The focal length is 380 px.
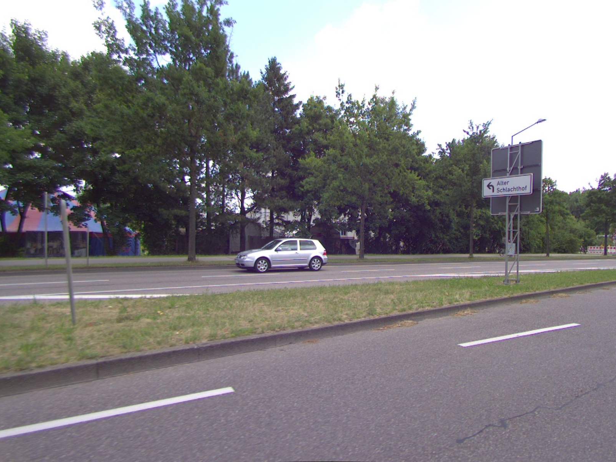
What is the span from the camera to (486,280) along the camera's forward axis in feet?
33.0

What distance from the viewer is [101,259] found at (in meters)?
15.8

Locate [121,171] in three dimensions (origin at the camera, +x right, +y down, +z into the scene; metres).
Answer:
(-11.68, -3.55, 24.45)

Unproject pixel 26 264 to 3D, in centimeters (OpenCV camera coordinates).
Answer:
(-1028, 118, 1444)

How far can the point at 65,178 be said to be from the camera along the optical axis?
76.5ft

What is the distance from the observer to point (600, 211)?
35537 millimetres

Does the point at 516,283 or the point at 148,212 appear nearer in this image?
the point at 516,283

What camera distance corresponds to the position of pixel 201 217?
29.1m

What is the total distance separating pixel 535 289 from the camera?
29.9ft

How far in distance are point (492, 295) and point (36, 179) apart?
987 inches

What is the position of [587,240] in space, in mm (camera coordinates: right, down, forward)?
(49799, 1682, 64997)

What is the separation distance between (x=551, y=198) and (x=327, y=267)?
1041 inches

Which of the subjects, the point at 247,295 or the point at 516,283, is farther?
the point at 516,283

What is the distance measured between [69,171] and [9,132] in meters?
8.96

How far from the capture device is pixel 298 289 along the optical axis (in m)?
8.11

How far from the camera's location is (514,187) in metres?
10.5

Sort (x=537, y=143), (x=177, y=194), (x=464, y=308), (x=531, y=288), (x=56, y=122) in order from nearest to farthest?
(x=464, y=308)
(x=531, y=288)
(x=537, y=143)
(x=56, y=122)
(x=177, y=194)

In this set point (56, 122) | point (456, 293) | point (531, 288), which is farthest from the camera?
point (56, 122)

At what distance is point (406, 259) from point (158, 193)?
19741 millimetres

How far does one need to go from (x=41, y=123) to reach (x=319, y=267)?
63.9 ft

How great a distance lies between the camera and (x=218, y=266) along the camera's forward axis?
16190 millimetres

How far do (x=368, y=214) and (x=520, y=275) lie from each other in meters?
20.8

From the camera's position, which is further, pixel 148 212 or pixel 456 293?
pixel 148 212
